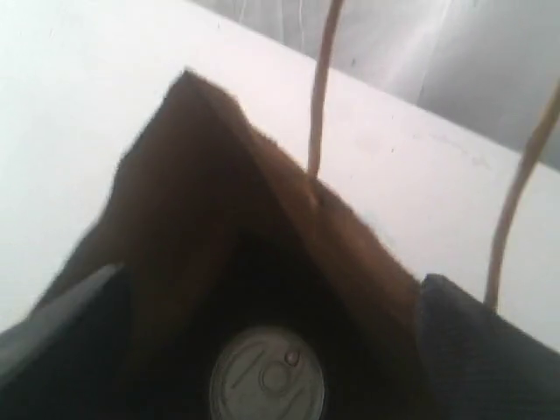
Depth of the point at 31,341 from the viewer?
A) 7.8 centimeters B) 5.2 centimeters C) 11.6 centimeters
A
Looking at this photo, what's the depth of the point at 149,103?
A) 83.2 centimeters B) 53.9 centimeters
B
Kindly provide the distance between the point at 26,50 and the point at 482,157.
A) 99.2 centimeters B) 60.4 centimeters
B
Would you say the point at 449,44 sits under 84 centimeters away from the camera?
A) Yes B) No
A
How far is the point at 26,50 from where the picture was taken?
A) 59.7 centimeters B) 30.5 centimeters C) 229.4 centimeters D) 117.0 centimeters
A
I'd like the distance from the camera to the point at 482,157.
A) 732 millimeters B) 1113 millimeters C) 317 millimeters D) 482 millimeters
D
